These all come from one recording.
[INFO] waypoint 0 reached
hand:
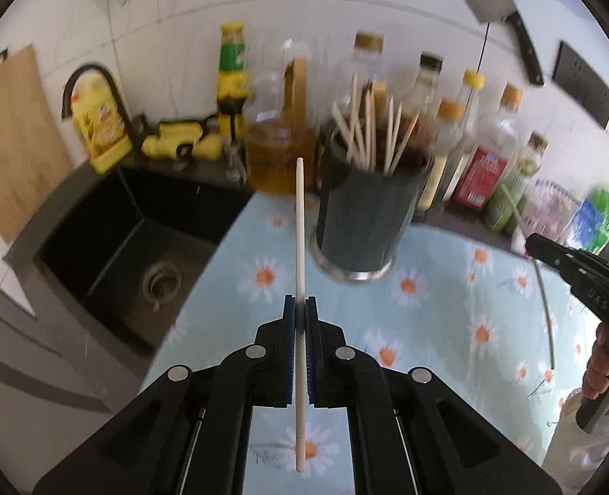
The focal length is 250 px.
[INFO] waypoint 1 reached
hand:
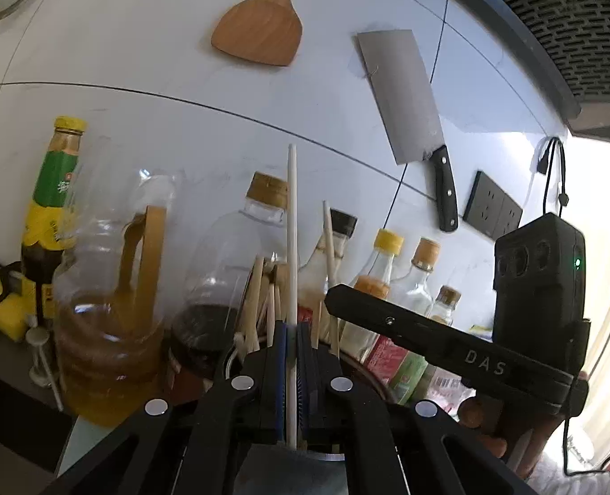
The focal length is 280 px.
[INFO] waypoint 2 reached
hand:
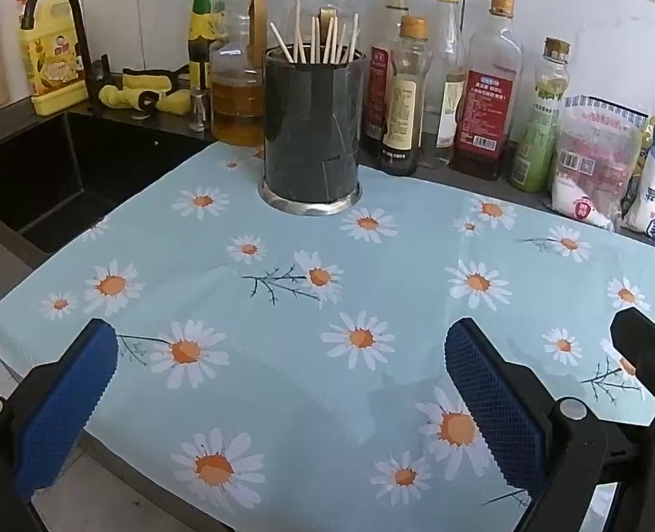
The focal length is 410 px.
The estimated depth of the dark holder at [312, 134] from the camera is 379 mm.
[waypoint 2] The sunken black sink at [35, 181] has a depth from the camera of 643 mm.
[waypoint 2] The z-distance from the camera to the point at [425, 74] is 434 mm.
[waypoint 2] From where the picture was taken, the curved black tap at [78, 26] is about 542 mm away.
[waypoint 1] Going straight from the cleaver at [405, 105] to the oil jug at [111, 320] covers 382 mm.
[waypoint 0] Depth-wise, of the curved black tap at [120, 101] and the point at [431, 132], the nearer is the point at [431, 132].
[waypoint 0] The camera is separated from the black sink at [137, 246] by 546 mm.
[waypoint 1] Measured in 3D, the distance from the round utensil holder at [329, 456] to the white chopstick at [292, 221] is 120 mm.
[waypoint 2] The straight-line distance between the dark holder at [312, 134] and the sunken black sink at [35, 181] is 618 mm.
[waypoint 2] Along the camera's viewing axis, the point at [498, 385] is 89 mm out.
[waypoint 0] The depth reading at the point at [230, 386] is 62 mm.
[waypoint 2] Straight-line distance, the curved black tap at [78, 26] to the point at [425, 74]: 609 mm.
